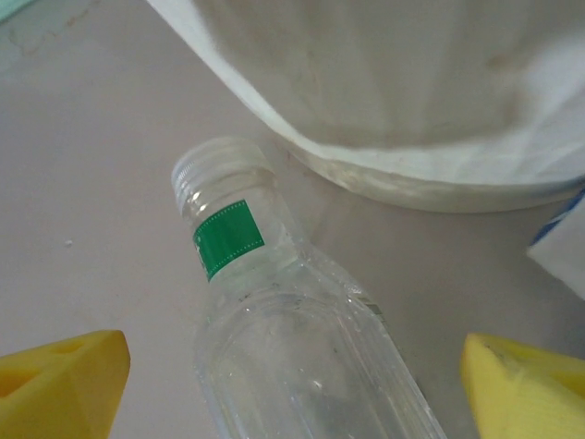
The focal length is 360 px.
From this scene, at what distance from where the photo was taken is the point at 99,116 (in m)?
0.217

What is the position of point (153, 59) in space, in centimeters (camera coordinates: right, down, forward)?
(-8.4, -9.7, 21.7)

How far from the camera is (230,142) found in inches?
5.36

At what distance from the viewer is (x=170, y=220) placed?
0.601ft

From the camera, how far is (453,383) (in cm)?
13.2

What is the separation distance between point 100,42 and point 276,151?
15.7 centimetres

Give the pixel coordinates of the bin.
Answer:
(412, 91)

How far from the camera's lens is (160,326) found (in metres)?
0.169

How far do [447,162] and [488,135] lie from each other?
0.017 meters

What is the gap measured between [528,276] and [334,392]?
3.46 inches

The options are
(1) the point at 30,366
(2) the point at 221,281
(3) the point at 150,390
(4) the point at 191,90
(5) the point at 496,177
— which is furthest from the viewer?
(4) the point at 191,90

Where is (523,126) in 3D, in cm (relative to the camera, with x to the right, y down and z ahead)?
(4.3, -1.7, 6.7)

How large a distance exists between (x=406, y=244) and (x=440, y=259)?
0.014 metres

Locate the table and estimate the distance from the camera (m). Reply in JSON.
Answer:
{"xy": [79, 183], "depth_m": 0.208}

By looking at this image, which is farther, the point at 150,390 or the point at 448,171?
the point at 150,390

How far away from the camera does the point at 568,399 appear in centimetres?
6.1

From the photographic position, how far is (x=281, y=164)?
0.173 m

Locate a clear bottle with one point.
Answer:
(300,340)

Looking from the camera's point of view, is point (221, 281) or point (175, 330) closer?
point (221, 281)

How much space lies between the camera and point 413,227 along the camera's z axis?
0.493ft
